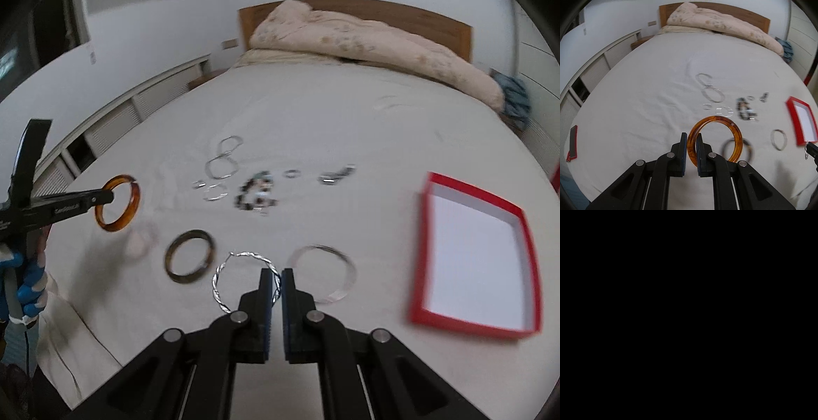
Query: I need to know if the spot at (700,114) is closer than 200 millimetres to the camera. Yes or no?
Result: no
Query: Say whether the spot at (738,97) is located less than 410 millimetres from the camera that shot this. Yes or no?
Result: yes
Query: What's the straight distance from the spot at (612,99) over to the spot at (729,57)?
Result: 606 millimetres
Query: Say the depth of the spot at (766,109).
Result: 259 millimetres
